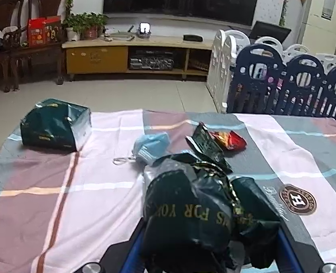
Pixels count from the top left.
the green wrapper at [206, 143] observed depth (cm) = 52.0
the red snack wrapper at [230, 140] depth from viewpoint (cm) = 53.6
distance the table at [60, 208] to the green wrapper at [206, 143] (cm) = 32.0
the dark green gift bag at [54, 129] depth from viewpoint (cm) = 49.9
